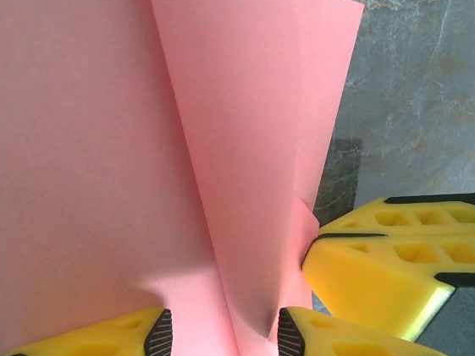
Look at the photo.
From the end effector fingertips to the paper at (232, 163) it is 44 mm.
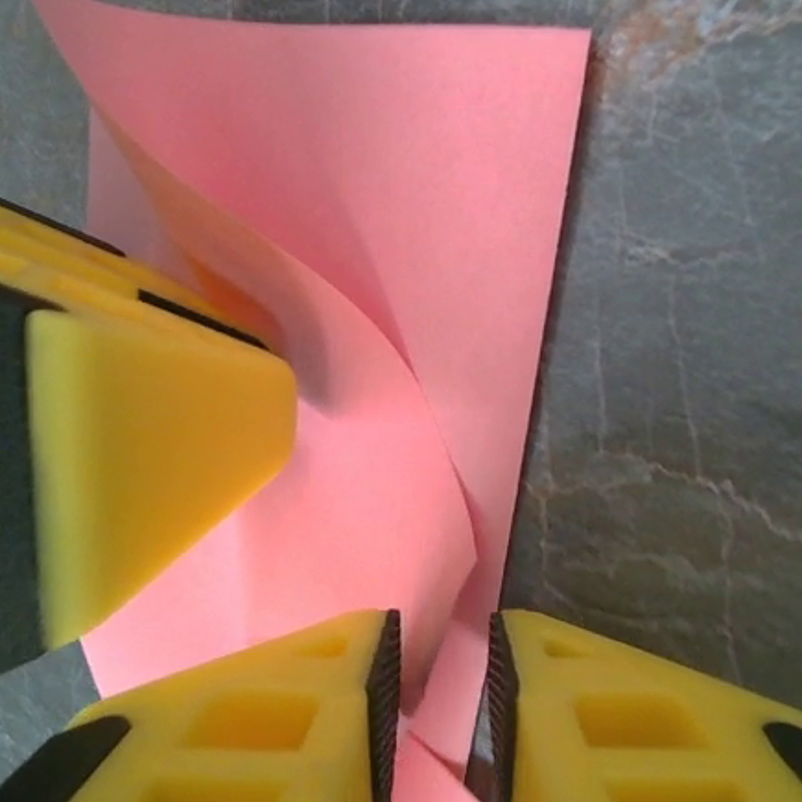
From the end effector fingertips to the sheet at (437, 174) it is 60 mm.
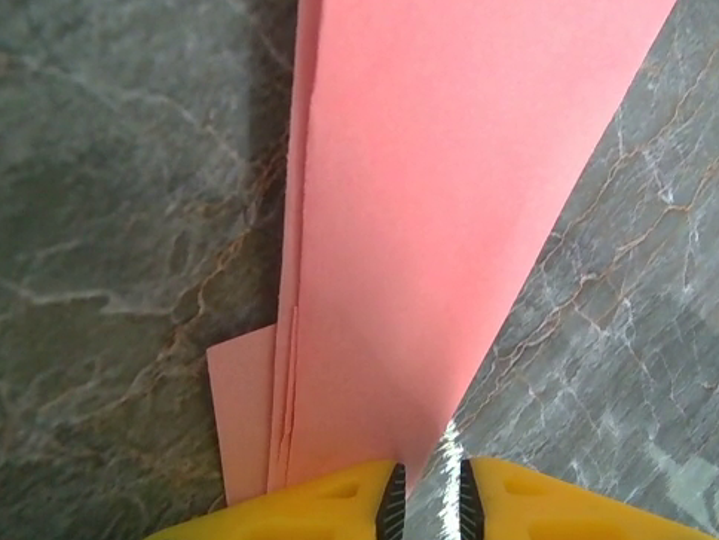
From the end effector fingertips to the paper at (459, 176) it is 50 mm.
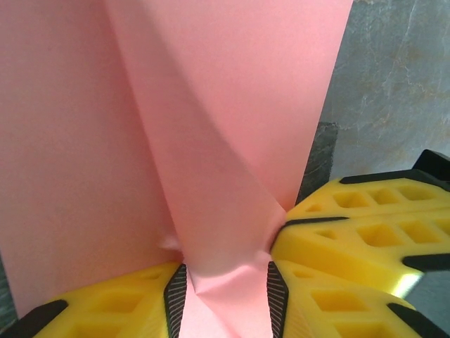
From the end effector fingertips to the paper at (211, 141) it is 46 mm.
